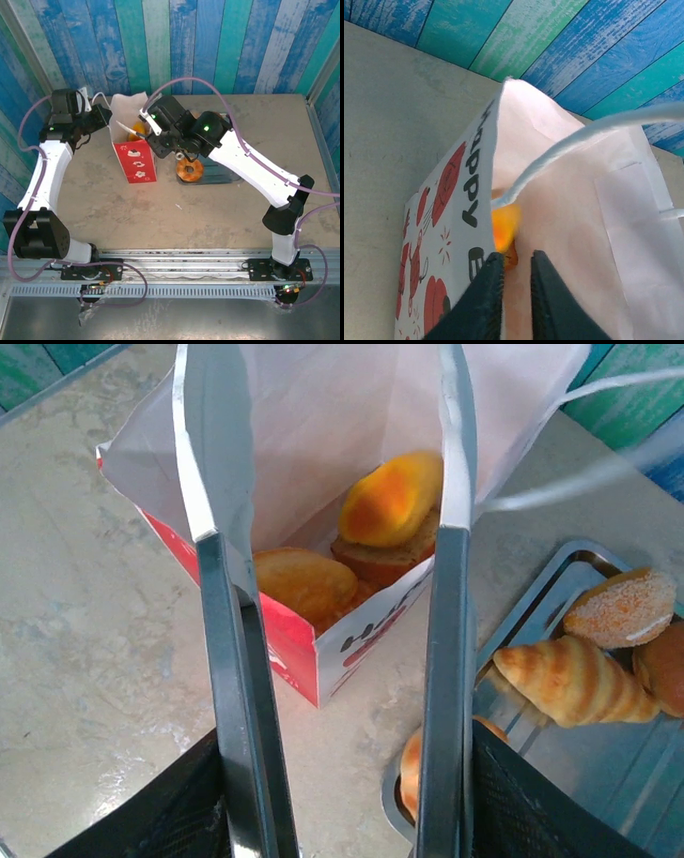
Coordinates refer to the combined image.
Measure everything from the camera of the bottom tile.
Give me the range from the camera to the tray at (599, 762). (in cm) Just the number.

38.4

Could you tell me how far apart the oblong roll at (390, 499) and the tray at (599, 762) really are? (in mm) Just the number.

311

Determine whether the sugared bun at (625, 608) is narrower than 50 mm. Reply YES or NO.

NO

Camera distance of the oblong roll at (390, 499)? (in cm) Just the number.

30.8

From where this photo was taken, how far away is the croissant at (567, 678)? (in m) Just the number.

0.357

